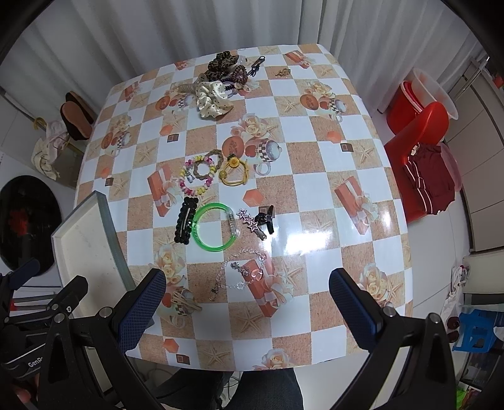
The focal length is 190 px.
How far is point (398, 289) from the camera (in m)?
0.250
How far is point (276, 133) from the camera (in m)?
0.344
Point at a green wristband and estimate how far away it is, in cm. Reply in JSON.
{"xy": [214, 205], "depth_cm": 32.0}
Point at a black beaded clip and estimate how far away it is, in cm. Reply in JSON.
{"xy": [184, 222], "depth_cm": 31.3}
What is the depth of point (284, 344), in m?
0.258
